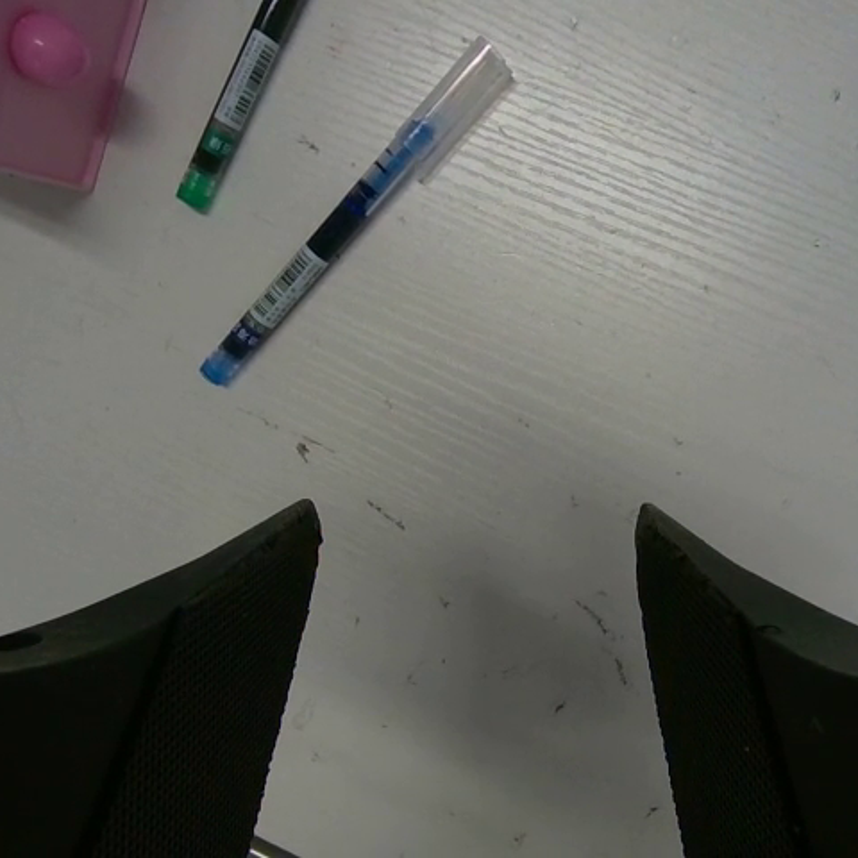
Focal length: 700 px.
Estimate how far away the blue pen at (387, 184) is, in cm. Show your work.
Real size ~ 14.1 cm
Endpoints: (219, 384), (497, 55)
Apparent size = sqrt((497 - 219)**2 + (384 - 55)**2) = 431 px
Distance from the camera = focal length * real size / apparent size = 700 * 14.1 / 431 = 22.9 cm
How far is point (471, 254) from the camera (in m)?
0.228
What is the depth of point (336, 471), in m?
0.245
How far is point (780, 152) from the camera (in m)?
0.212
